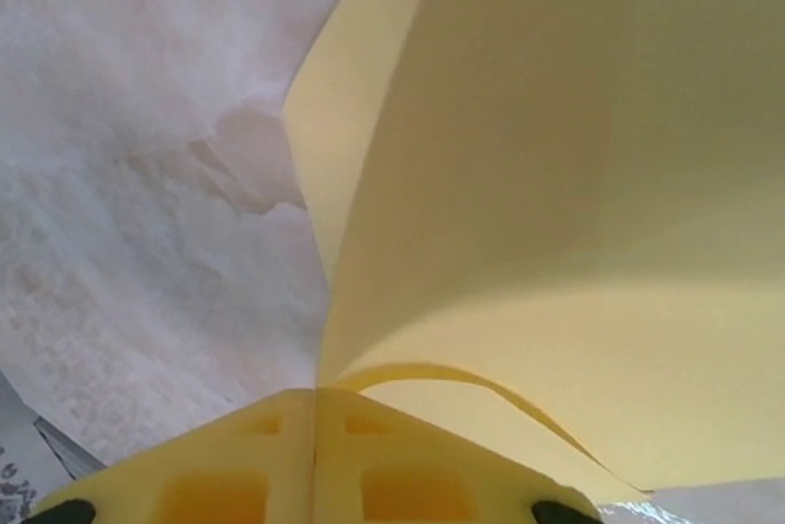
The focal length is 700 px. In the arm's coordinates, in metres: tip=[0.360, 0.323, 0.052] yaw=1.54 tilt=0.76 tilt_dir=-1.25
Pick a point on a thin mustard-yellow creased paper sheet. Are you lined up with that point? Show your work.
Thin mustard-yellow creased paper sheet: at (583, 109)
Spot straight below the gripper: (480, 251)
Gap right in the picture ≈ 0.010 m
Gap up in the picture ≈ 0.033 m
Picture right, in the arm's axes = (cos(yaw), sin(yaw)) = (cos(1.54), sin(1.54)) = (0.031, 1.000)
Picture up, in the arm's axes = (-sin(yaw), cos(yaw)) = (-1.000, 0.031)
Move = gap right × picture right + gap up × picture up = 0.010 × (0.031, 1.000) + 0.033 × (-1.000, 0.031) = (-0.033, 0.011) m
New position = tip + move = (0.360, 0.323) + (-0.033, 0.011) = (0.327, 0.334) m
Distance to move = √((-0.033)² + 0.011²) = 0.035 m
Lined up (within 0.02 m)? 0.035 ≥ 0.02, so no
